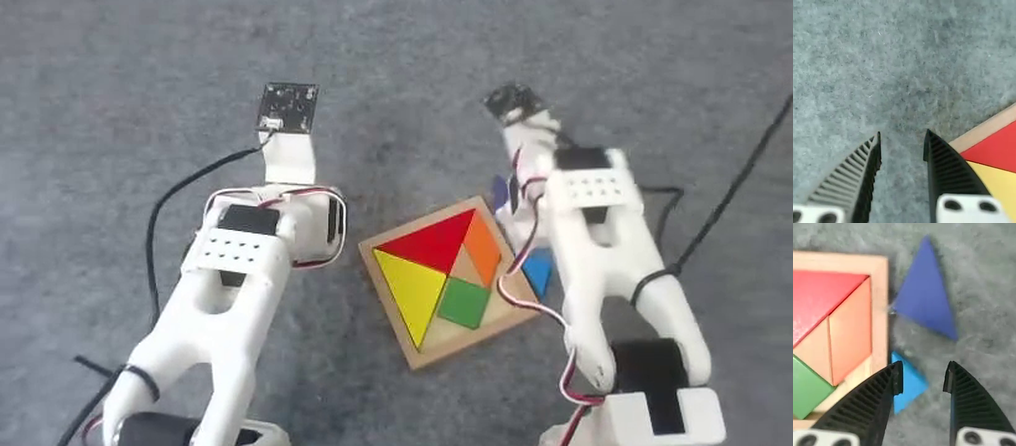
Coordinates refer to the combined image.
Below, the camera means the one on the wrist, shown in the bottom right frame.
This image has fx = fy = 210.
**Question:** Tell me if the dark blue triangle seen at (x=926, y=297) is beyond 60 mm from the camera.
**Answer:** Yes

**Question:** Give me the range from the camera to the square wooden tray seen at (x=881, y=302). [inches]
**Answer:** Estimated at 5.2 in.

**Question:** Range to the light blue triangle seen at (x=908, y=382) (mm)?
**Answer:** 150 mm or so.

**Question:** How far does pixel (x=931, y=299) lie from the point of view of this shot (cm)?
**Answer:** Its depth is about 13.4 cm.

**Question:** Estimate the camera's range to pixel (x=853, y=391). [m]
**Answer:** Roughly 0.099 m from the viewpoint.

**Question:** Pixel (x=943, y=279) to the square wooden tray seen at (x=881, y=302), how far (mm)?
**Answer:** About 42 mm apart.

